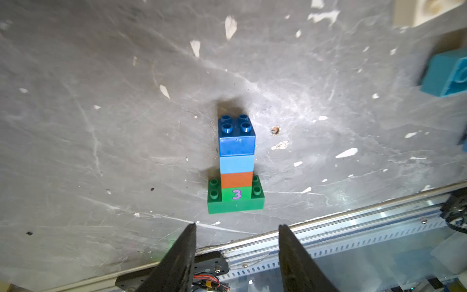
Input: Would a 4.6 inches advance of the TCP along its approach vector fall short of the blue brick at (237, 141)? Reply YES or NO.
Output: NO.
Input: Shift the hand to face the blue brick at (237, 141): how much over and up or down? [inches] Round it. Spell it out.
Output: Right: zero inches; up: one inch.
